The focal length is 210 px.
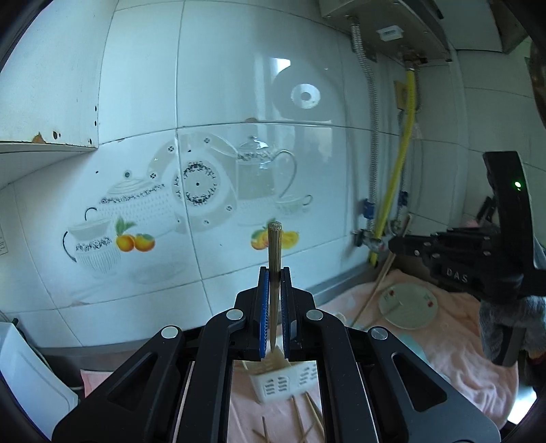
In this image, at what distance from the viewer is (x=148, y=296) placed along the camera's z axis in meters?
0.30

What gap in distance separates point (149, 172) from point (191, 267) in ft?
0.55

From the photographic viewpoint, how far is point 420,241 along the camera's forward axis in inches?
6.54

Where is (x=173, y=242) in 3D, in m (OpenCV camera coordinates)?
(-0.160, 0.035, 0.302)

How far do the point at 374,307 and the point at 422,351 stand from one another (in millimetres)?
202

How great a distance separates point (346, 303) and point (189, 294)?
39.8 centimetres

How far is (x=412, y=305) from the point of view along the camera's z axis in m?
0.48

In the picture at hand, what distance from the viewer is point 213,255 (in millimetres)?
340

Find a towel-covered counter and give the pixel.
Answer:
(454, 344)

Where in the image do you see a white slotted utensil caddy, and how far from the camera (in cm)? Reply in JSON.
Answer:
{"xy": [273, 382], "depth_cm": 25.9}

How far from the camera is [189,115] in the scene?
25.9 centimetres

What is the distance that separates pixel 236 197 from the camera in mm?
332

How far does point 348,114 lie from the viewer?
0.39m

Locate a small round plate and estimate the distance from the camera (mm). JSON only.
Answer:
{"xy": [408, 307], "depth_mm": 482}

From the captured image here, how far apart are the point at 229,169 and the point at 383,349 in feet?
1.01

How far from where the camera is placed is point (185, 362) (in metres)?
0.06

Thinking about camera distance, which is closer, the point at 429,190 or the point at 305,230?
the point at 305,230

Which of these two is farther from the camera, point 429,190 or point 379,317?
point 429,190

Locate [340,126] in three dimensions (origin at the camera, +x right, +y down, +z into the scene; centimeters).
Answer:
(13.5, -19.5, 38.9)

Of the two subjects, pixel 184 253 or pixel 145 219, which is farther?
pixel 184 253
